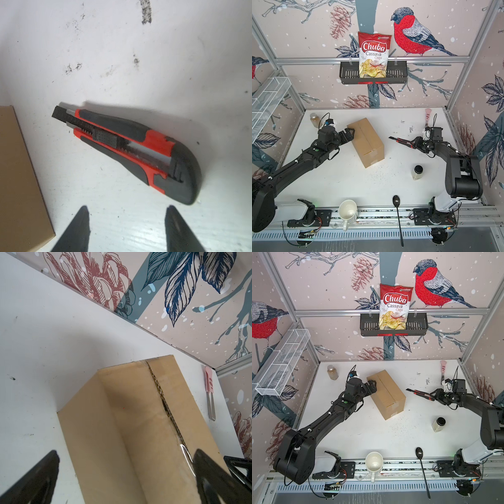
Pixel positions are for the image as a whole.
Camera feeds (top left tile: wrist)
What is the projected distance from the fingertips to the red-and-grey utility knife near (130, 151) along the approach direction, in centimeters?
6.4
